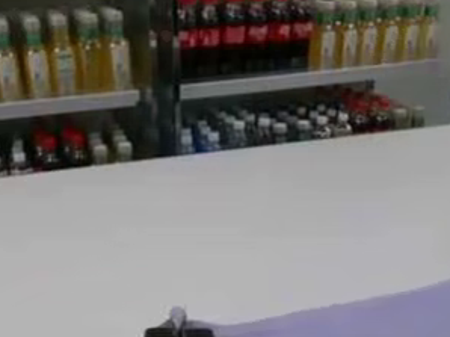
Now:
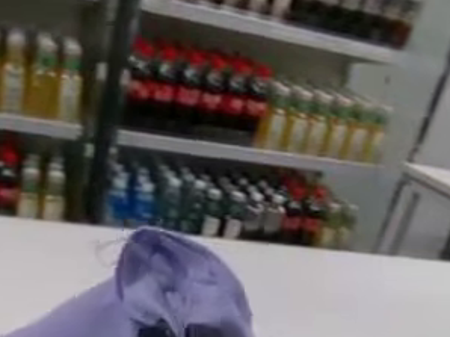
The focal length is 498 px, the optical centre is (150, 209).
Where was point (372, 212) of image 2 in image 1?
[439, 109]
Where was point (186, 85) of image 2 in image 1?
[231, 24]
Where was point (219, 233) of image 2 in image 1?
hidden
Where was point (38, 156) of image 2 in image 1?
[100, 133]
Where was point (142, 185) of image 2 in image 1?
[207, 136]
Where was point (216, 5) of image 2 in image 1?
out of view
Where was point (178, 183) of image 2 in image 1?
[242, 125]
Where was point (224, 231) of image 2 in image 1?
hidden
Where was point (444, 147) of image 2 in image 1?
out of view
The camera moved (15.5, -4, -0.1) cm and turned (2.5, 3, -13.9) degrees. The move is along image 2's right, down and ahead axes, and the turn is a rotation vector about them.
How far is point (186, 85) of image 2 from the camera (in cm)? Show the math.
Same point in image 1: (231, 24)
Lens distortion: small
With the camera's turn undone = (231, 24) rotated by (-2.5, -3, 13.9) degrees = (242, 71)
Parallax in x = 242 - 186 = 56 px
Pixels from centre = 242 - 150 = 92 px
Depth = (focal length * move right - pixels from centre * move ahead) / parallax = (498 * 15.5 - 92 * (-0.1)) / 56 = (7719 - (-9.2)) / 56 = 7728.2 / 56 = 138.0 cm
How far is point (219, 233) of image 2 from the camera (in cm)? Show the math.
Same point in image 1: hidden, so can't triangulate
Depth by eye: about 157.4 cm
